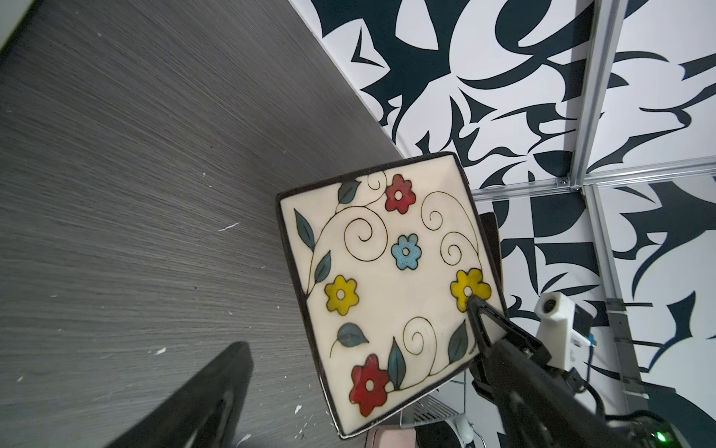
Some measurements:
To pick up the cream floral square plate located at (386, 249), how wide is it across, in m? 0.213
